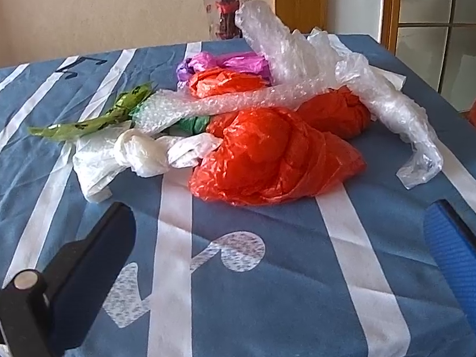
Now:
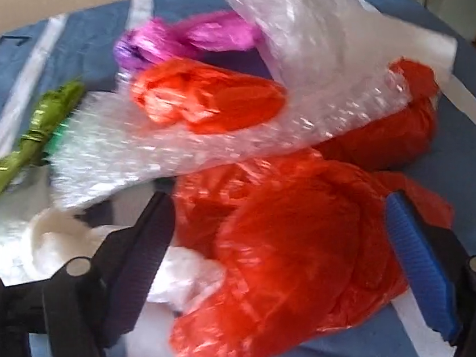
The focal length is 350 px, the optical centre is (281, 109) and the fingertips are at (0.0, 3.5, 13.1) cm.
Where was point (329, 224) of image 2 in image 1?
[272, 125]
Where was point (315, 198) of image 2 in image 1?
[267, 114]
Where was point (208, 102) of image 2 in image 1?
[227, 78]
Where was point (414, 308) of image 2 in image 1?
[328, 206]
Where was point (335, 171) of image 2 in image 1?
[281, 108]
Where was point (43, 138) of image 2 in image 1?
[126, 109]
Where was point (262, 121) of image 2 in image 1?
[253, 90]
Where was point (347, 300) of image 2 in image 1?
[283, 174]
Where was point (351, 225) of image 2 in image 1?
[283, 130]
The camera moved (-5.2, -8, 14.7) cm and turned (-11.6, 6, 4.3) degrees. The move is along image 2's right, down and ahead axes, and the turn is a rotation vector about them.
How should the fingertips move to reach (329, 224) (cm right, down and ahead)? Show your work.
Same point in image 1: (272, 125)
Lens distortion: small
With the camera's turn undone = (272, 125) rotated by (11.6, -6, -4.3) degrees = (233, 56)
Disparity in y = 56 - 224 = -168 px
Pixels from centre = 56 - 109 = -53 px
Depth = (focal length × move down - pixels from centre × move ahead) / disparity = (350 × (-8) - (-53) × 14.7) / (-168) = (-2800 - (-779.1)) / (-168) = -2020.9 / (-168) = 12.0 cm
Right of the camera ≈ 1.7 cm
Down from the camera ≈ 4.1 cm
Offset = (right, down, depth) - fingertips = (1.7, 4.1, 12.0) - (0.0, 3.5, 13.1) = (1.7, 0.6, -1.1) cm
Between the fingers? yes
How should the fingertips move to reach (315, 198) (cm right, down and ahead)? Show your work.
Same point in image 1: (267, 114)
Lens distortion: small
With the camera's turn undone = (267, 114) rotated by (11.6, -6, -4.3) degrees = (227, 45)
Disparity in y = 45 - 198 = -153 px
Pixels from centre = 45 - 109 = -64 px
Depth = (focal length × move down - pixels from centre × move ahead) / disparity = (350 × (-8) - (-64) × 14.7) / (-153) = (-2800 - (-940.8)) / (-153) = -1859.2 / (-153) = 12.2 cm
Right of the camera = (x - centre x) × depth / focal length = (315 - 281) × 12.2 / 350 = 1.2 cm
Down from the camera = (y - centre y) × depth / focal length = (198 - 109) × 12.2 / 350 = 3.1 cm
Offset = (right, down, depth) - fingertips = (1.2, 3.1, 12.2) - (0.0, 3.5, 13.1) = (1.2, -0.4, -0.9) cm
Between the fingers? yes
